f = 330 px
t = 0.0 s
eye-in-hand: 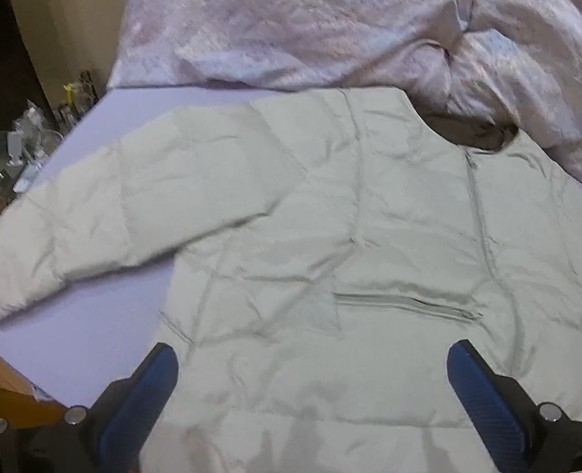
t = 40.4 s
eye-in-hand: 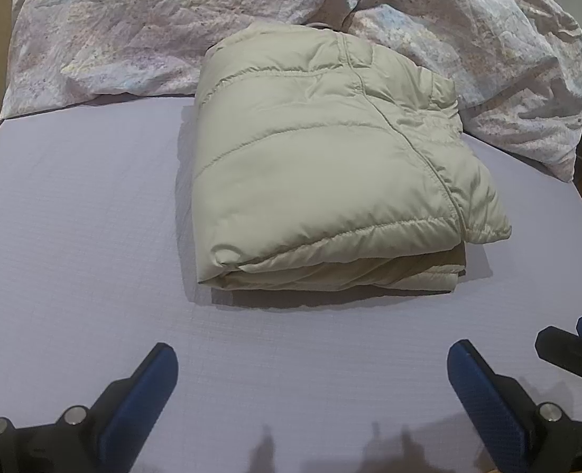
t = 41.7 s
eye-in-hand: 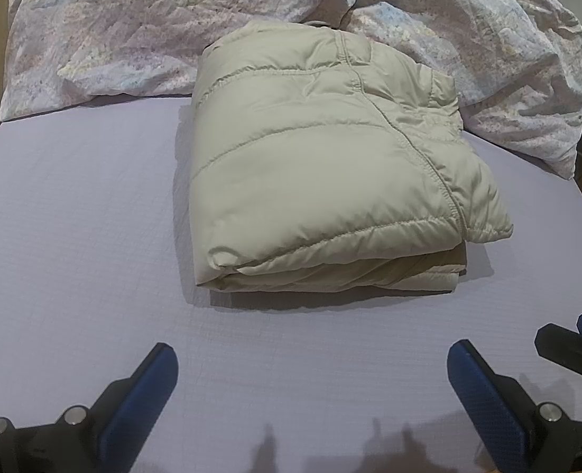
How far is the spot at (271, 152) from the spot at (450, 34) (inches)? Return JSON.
{"answer_in": 15.9}
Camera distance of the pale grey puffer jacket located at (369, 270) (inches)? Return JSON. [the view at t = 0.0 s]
{"answer_in": 9.9}
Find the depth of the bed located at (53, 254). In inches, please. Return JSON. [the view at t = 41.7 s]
{"answer_in": 10.5}
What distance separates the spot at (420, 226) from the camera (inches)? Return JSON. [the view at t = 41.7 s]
{"answer_in": 9.0}
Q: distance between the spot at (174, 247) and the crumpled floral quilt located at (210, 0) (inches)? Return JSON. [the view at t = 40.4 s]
{"answer_in": 13.4}
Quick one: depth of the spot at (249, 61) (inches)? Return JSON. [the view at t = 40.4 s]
{"answer_in": 11.3}
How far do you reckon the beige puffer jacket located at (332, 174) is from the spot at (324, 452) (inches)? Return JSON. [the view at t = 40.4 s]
{"answer_in": 8.5}
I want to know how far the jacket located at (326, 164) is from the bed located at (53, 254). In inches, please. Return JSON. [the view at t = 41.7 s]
{"answer_in": 11.0}
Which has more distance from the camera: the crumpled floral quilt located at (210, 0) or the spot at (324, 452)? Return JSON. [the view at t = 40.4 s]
{"answer": "crumpled floral quilt located at (210, 0)"}
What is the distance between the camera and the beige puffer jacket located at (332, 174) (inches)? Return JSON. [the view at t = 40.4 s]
{"answer_in": 9.0}
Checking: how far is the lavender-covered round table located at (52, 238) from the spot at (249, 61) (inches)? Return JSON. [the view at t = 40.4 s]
{"answer_in": 10.7}
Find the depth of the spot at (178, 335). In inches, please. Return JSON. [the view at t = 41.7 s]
{"answer_in": 9.9}
